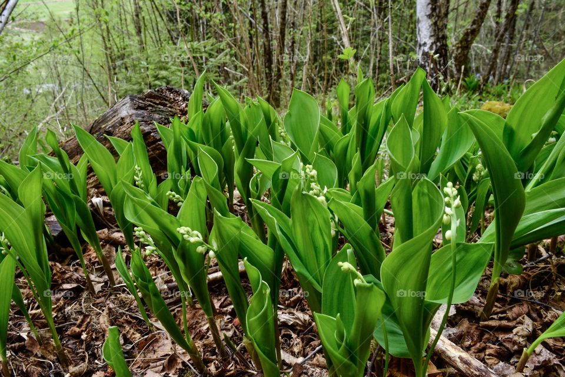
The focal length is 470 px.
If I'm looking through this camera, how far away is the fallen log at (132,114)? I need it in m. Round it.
~1.08 metres
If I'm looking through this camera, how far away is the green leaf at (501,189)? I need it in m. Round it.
~0.48 metres
